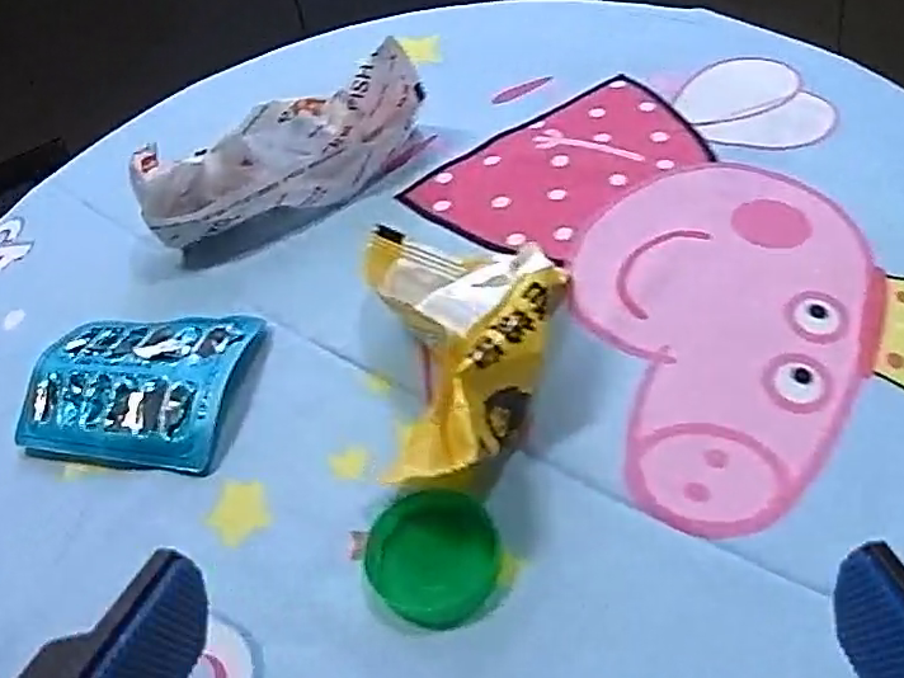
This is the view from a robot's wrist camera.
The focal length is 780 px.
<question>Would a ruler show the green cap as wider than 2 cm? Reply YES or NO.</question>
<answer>YES</answer>
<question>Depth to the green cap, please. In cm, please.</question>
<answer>~20.9 cm</answer>
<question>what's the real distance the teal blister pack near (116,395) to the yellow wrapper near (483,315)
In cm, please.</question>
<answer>~14.3 cm</answer>
